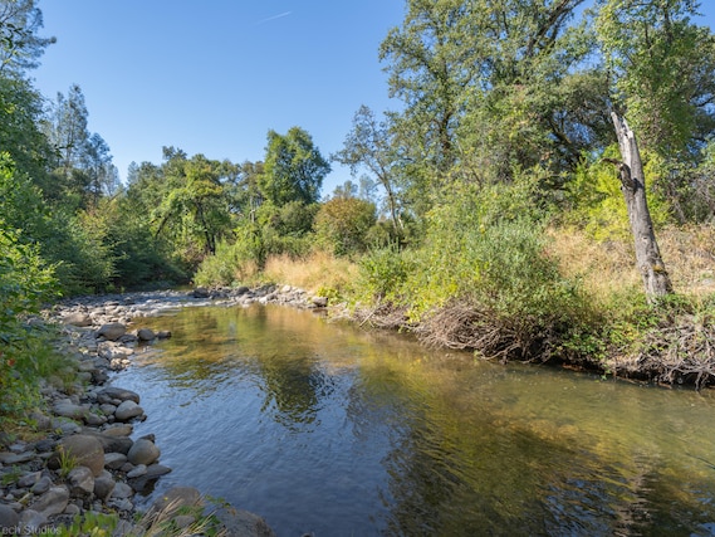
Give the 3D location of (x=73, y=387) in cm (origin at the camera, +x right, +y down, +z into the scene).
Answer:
(-410, 172, 545)

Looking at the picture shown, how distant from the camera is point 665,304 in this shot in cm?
625

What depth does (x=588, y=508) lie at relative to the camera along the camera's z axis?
3399 mm

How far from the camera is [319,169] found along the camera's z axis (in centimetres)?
3851

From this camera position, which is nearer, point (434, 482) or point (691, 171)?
point (434, 482)

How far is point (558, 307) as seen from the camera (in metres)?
6.95

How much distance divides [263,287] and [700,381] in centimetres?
1754

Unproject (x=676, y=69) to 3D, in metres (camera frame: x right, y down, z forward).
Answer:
(10.80, -6.74, 13.36)

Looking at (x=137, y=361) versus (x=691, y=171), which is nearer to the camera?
(x=137, y=361)

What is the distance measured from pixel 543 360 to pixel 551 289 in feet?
4.37

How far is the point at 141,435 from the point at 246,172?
4142cm

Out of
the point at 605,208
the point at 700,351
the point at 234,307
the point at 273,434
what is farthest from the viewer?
the point at 234,307

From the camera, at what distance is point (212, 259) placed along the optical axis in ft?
79.0

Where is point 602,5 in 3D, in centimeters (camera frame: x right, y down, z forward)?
(835, -897, 1339)

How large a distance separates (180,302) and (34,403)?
1423 cm

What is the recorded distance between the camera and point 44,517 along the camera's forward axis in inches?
95.6

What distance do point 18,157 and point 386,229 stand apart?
17.1 meters

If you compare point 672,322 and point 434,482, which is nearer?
point 434,482

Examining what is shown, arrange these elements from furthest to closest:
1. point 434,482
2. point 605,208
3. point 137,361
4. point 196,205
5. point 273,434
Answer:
1. point 196,205
2. point 605,208
3. point 137,361
4. point 273,434
5. point 434,482

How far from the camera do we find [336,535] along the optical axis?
3100 mm

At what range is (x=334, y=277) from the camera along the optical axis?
52.3ft

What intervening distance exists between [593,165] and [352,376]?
10.5m

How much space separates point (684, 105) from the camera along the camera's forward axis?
13.5 meters
